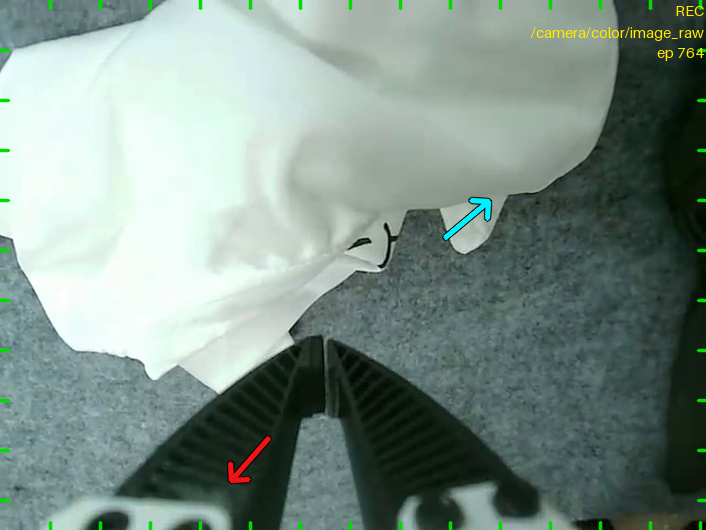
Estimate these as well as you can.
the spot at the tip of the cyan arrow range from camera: 17.4 cm
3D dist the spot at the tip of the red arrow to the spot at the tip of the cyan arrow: 12.8 cm
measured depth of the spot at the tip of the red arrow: 8.3 cm
